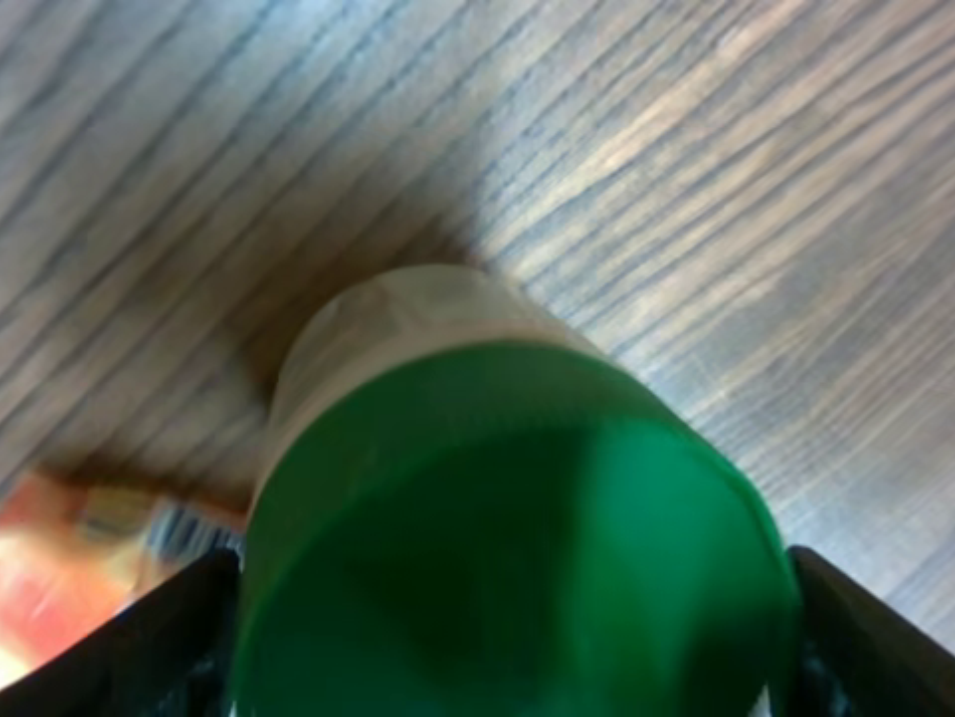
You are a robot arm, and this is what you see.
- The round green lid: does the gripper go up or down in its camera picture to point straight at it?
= up
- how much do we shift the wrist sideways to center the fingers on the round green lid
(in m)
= right: 0.005
